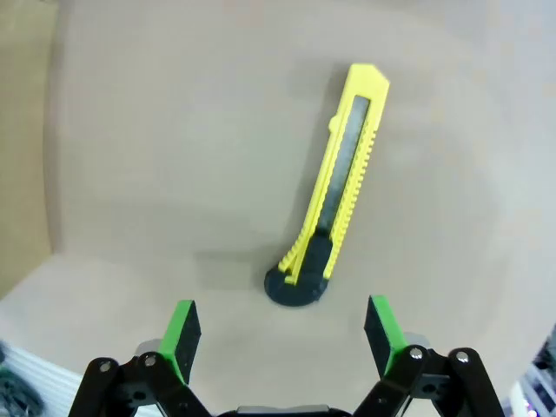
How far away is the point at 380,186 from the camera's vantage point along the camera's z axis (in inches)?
6.81

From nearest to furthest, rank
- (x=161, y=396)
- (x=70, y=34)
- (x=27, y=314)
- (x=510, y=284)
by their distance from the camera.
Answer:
(x=161, y=396) → (x=70, y=34) → (x=510, y=284) → (x=27, y=314)

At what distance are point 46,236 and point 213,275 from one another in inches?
5.10

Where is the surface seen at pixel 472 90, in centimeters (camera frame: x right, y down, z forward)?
(11.4, -7.4, 15.2)

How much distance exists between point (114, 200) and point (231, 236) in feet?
0.256

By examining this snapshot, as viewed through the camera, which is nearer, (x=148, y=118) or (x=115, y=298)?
(x=148, y=118)

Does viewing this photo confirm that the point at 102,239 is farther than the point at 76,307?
No

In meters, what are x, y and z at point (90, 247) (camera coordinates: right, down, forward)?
(-0.129, 0.022, 0.190)

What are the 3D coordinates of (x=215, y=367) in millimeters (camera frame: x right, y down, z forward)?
(-49, 118, 223)

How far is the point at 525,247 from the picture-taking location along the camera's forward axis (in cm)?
18.5

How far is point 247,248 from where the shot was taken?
0.187 m

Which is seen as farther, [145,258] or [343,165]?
[145,258]

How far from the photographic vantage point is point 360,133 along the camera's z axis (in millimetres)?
159

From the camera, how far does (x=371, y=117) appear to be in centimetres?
15.3

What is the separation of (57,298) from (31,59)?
183 mm

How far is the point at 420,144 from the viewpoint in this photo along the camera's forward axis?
0.539 feet

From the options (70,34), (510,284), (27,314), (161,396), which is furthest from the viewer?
(27,314)

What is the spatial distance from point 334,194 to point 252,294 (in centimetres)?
8.4

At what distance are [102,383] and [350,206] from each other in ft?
0.478

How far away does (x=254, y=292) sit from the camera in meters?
0.198

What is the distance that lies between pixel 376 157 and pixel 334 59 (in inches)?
2.30

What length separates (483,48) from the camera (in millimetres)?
142

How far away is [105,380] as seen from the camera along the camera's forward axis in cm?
8.7
